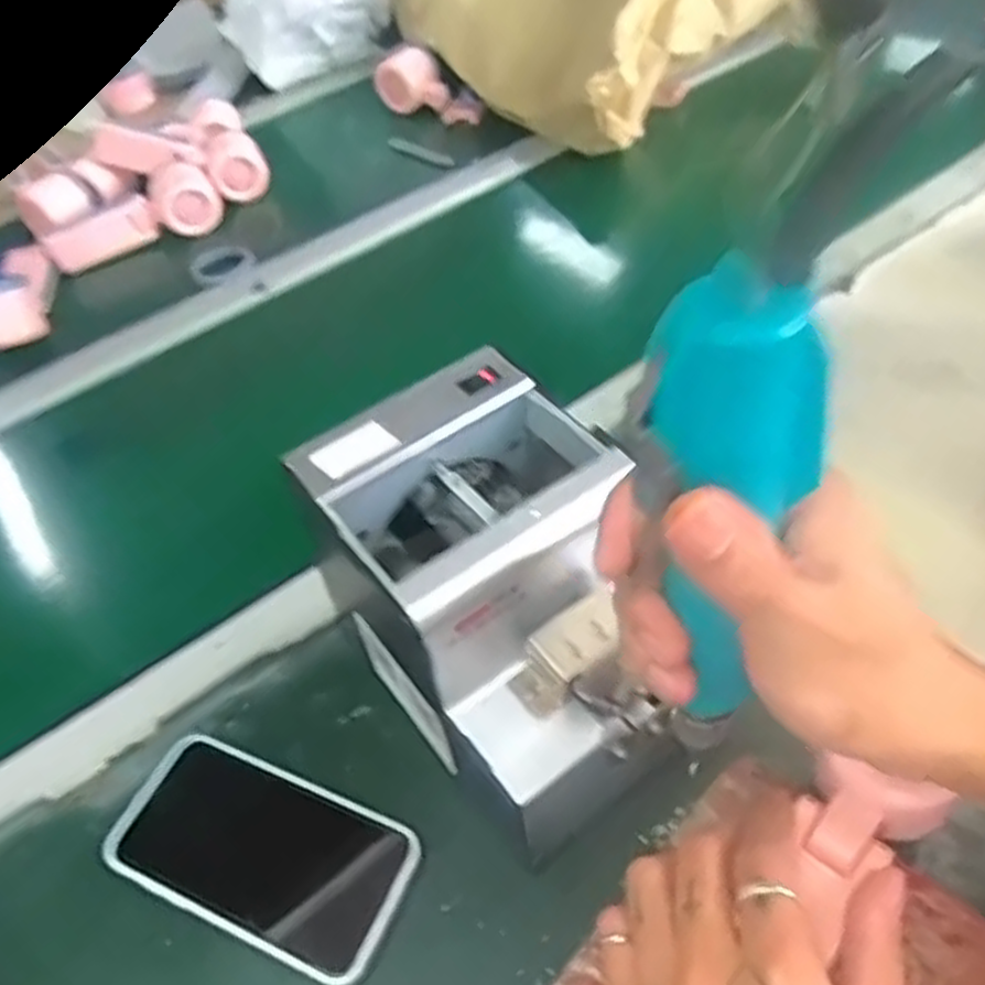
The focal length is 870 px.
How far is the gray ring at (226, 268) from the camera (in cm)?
82.4
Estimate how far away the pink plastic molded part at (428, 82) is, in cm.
98.7
